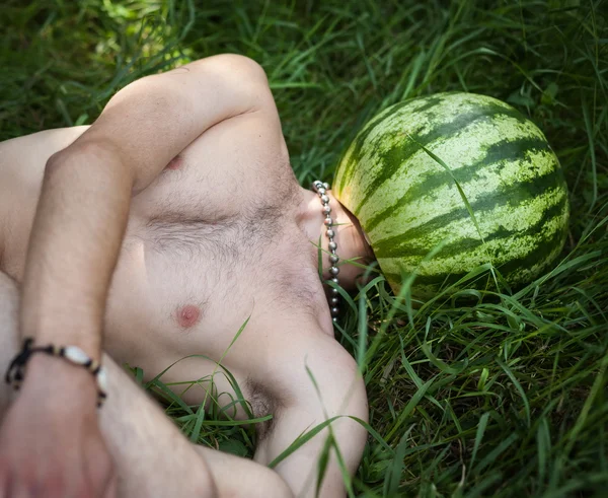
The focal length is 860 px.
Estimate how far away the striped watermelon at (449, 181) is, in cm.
110.4
